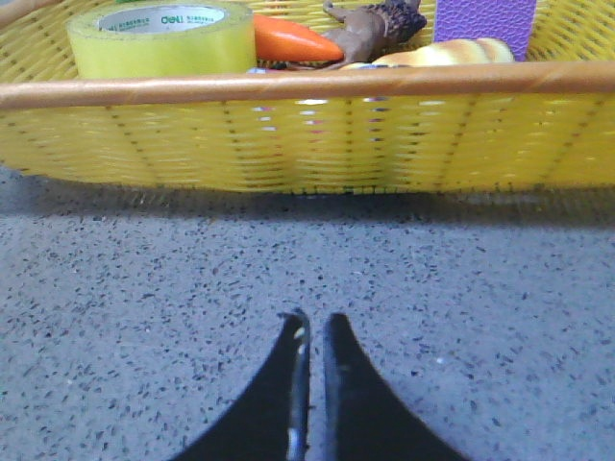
From the viewpoint of this photo, the orange carrot at <293, 41> is 0.333 m away.
From the lens, the purple block at <484, 20> is about 0.304 m away.
From the camera, the spot at <550, 16> is more distant than the yellow basket at <317, 133> by 0.180 m.
Relative to the camera, the spot at <335, 167> sits at a depth of 0.205 m.
Depth-wise, of the spot at <94, 209> and the spot at <462, 127>, the nearer is the spot at <462, 127>.
Seen from the camera, the spot at <417, 134> lies at a depth of 0.181 m.
Measured in 3D, the distance from the spot at <462, 127> to the spot at <550, 16> is 0.258 m.
The spot at <430, 171> sits 0.202 m from the camera.
